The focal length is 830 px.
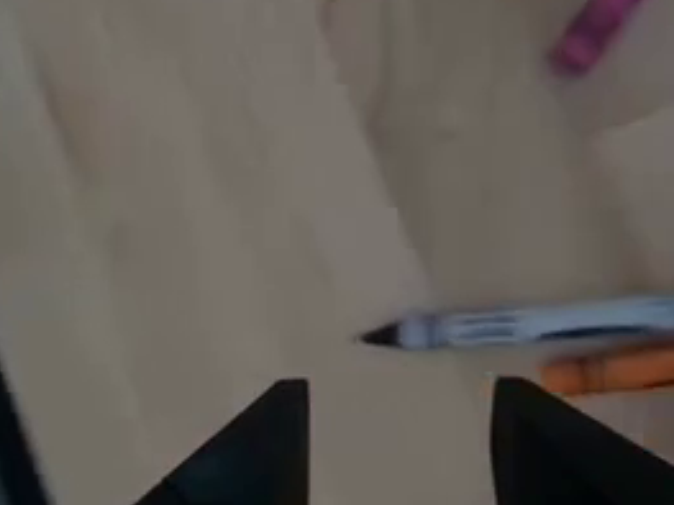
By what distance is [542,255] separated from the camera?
0.646 ft

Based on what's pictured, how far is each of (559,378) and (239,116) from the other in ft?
0.349

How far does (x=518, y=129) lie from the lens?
0.641 ft

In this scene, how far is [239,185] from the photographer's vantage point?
228 mm

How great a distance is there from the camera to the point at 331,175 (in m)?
0.216

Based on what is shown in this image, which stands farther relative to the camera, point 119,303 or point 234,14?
point 119,303

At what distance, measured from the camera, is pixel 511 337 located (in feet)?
0.650

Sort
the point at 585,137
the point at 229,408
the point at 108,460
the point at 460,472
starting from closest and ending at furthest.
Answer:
the point at 585,137
the point at 460,472
the point at 229,408
the point at 108,460

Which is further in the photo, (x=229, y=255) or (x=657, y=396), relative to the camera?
(x=229, y=255)

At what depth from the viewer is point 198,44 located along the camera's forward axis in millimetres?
228

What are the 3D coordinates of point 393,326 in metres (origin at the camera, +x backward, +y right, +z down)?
(-0.212, 0.014, 0.019)

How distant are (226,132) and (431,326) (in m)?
0.077

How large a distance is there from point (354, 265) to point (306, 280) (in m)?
0.015

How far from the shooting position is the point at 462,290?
0.676 ft

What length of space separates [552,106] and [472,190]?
2.7 centimetres

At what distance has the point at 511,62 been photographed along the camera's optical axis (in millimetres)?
194

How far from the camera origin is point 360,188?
0.701ft

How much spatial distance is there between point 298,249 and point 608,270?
79 millimetres

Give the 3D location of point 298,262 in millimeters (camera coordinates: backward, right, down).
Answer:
(-223, -10, 3)

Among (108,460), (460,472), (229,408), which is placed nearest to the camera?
(460,472)

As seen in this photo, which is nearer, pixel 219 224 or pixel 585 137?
pixel 585 137

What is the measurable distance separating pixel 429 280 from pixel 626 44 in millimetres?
71

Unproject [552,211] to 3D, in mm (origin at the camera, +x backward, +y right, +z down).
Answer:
(-195, 50, -9)
